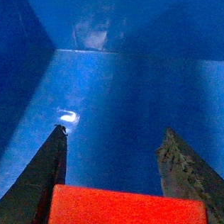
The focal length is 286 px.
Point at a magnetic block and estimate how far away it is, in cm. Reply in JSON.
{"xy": [127, 213], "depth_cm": 6.6}
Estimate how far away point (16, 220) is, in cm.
6.1
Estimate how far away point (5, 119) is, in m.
0.384
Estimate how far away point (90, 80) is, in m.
0.416
